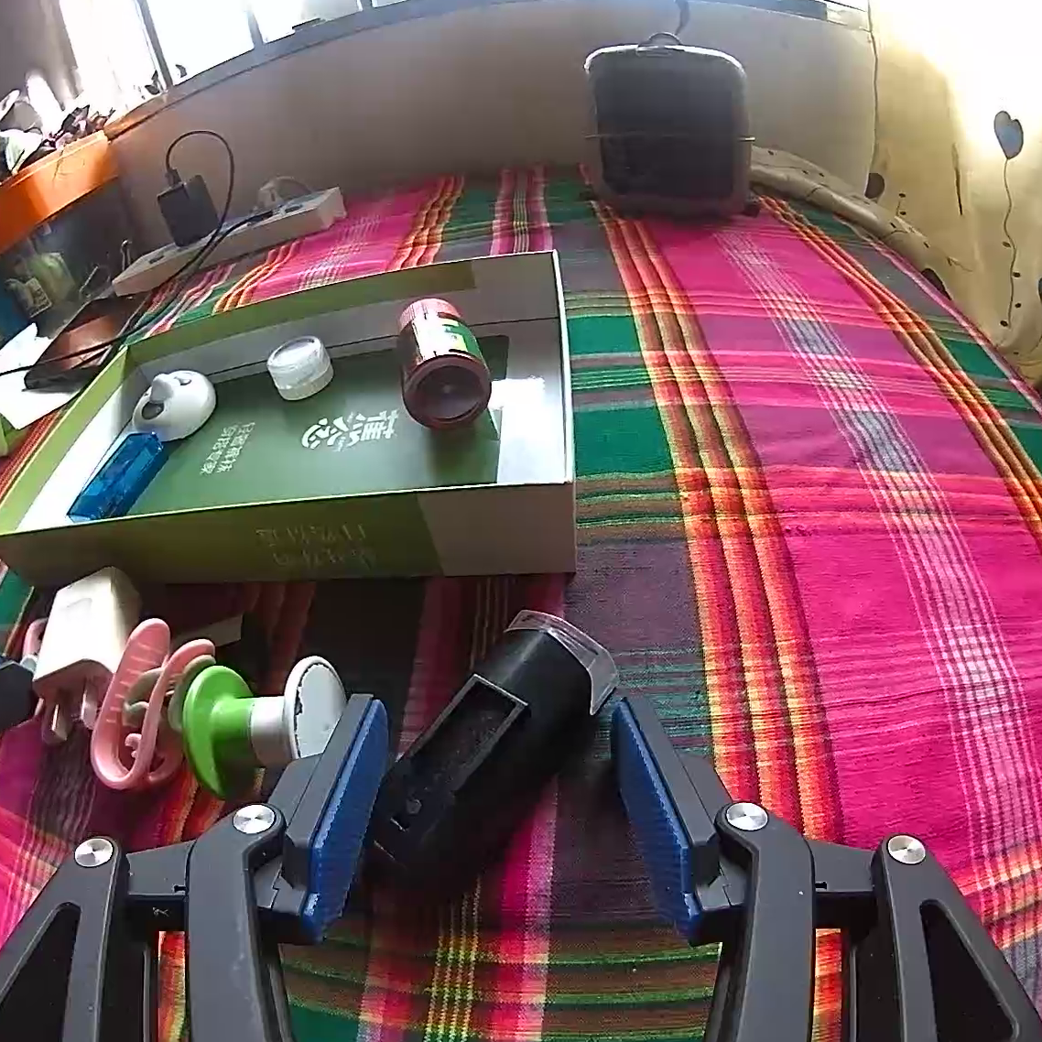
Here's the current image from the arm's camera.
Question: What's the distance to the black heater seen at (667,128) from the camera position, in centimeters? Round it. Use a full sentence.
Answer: The black heater seen at (667,128) is at a depth of 28 cm.

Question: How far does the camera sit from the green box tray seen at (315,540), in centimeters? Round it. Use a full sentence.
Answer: The green box tray seen at (315,540) has a depth from the camera of 15 cm.

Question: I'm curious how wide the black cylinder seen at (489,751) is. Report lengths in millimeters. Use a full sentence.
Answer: Width-wise, the black cylinder seen at (489,751) comes in at 25 mm.

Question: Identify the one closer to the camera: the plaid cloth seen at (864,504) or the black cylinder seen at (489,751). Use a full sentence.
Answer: Of the two, the plaid cloth seen at (864,504) and the black cylinder seen at (489,751), the one nearest the camera is the black cylinder.

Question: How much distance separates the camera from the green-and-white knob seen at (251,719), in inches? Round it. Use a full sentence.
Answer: The green-and-white knob seen at (251,719) is at a depth of 5 in.

